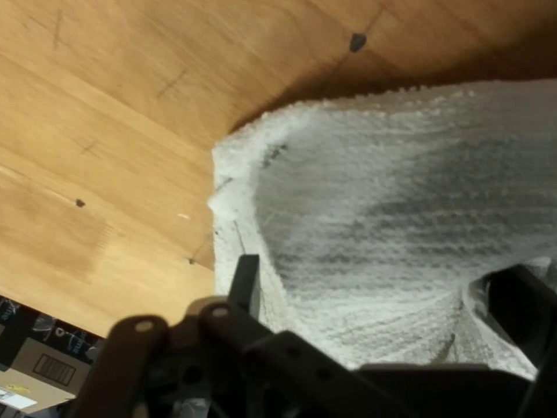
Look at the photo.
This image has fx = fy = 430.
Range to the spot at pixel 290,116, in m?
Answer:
about 0.149 meters
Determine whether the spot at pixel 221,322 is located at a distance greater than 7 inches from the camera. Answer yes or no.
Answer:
no
